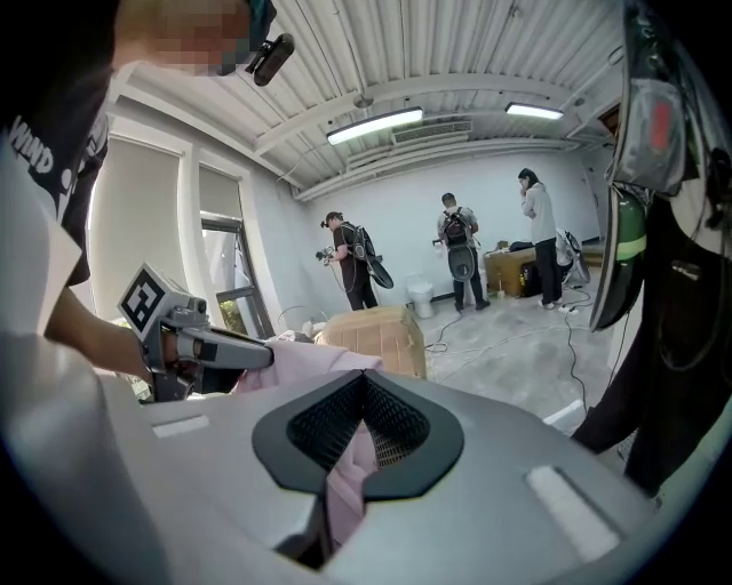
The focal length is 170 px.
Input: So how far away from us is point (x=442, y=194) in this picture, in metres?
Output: 2.688 m
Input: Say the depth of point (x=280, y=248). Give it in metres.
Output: 2.170 m
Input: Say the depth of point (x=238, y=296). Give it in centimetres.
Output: 169.7 cm
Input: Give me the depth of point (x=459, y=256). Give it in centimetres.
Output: 200.6 cm
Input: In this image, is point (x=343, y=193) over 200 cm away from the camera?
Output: yes
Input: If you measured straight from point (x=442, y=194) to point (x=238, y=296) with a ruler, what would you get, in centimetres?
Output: 342.3 cm
